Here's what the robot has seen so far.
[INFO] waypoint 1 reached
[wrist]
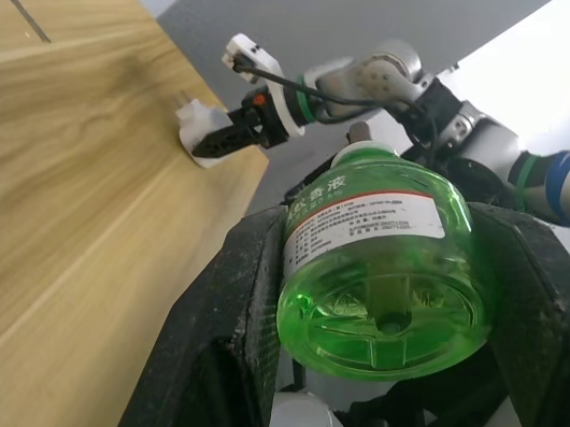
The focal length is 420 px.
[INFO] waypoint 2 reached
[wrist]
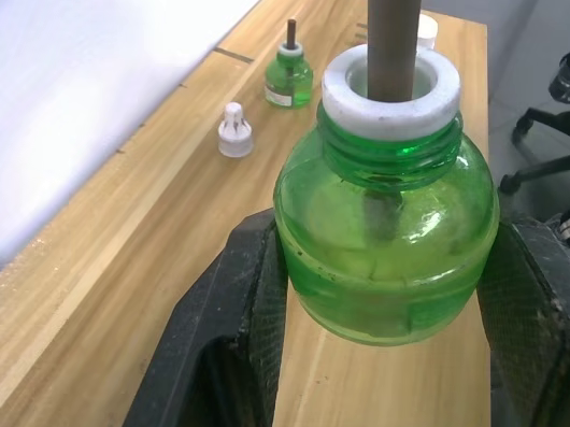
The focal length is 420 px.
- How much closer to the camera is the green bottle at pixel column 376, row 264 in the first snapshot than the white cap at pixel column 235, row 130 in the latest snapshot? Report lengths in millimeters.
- 258 millimetres
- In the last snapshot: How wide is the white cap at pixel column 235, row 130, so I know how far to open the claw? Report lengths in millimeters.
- 25 millimetres
